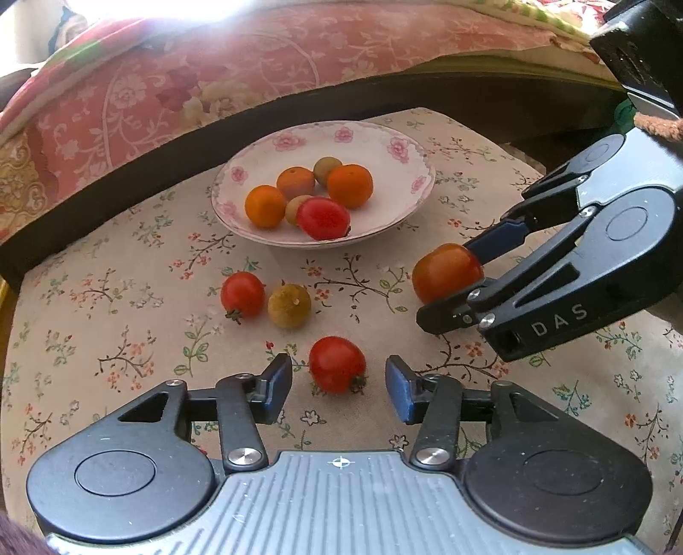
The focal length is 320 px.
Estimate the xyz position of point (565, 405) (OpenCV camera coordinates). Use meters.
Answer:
(0.132, 0.069, 0.144)

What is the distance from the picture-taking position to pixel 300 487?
0.053 meters

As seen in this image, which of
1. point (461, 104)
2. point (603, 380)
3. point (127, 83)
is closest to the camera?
point (603, 380)

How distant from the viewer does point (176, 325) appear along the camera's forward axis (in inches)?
7.77

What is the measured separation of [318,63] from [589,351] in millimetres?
377

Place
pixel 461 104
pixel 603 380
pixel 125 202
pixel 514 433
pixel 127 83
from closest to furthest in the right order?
pixel 514 433 < pixel 603 380 < pixel 127 83 < pixel 125 202 < pixel 461 104

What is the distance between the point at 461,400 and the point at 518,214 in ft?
0.405

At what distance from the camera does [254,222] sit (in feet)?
0.736

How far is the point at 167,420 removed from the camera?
7.0 cm

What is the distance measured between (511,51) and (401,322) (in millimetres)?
523

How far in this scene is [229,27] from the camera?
0.782 feet

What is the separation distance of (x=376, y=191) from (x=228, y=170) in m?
0.132

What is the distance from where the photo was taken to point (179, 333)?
193mm

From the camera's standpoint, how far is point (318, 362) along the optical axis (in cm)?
15.0

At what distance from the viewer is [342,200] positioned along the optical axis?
0.234 metres

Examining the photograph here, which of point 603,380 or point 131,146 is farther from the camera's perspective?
point 131,146

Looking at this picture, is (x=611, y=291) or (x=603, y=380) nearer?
(x=611, y=291)

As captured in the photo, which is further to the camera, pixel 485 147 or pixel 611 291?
pixel 485 147

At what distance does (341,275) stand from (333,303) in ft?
0.077

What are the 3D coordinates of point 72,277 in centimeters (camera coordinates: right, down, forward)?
(-26.7, -1.0, 23.5)

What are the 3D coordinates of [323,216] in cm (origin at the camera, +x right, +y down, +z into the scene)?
(-1.1, -4.6, 20.0)

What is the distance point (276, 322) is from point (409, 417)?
0.343 feet

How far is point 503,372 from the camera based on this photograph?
0.535 ft
